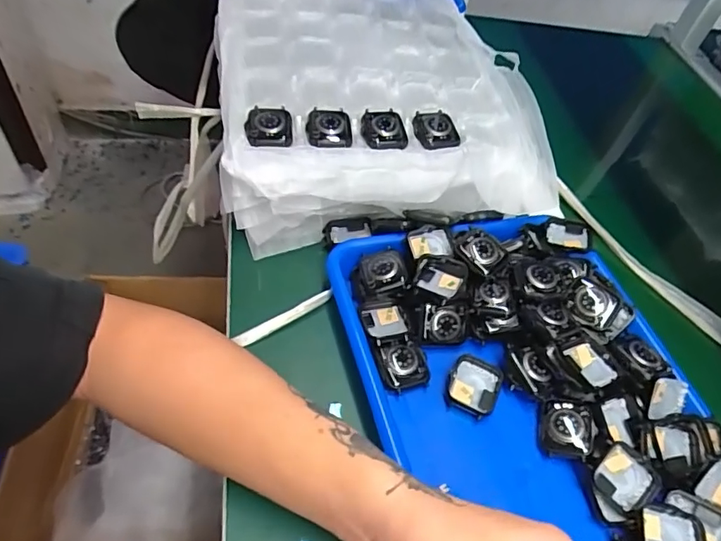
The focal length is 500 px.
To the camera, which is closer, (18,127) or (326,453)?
(326,453)

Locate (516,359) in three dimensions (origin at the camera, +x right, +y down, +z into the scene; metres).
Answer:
(0.120, 0.068, 0.382)

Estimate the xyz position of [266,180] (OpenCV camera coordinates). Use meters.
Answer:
(-0.077, -0.074, 0.417)

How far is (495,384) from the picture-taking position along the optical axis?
0.38 meters

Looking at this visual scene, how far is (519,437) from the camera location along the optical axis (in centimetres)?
37.0

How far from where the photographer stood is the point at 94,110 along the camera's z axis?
1566mm

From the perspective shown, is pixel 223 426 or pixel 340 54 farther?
pixel 340 54

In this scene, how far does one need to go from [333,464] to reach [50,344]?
7.33 inches

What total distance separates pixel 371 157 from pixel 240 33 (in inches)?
9.56

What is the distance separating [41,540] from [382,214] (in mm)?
858

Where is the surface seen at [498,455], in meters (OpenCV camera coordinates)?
(0.102, 0.136, 0.367)

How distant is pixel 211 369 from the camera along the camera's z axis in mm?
306

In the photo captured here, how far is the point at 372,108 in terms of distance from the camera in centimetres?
47.2

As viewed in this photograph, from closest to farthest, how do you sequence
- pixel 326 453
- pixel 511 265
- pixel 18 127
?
pixel 326 453, pixel 511 265, pixel 18 127

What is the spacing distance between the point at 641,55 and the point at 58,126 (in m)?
1.52

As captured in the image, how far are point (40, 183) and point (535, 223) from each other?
4.394 ft

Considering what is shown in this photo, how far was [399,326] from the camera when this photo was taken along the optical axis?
40.4 centimetres

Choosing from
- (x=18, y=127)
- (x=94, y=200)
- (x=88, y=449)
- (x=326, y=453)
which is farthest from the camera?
(x=94, y=200)

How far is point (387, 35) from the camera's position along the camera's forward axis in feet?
1.91

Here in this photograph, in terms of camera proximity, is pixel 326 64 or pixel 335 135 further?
pixel 326 64

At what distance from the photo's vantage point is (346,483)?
0.26 meters

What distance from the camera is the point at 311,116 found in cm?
44.5

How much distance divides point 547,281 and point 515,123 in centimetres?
17.0
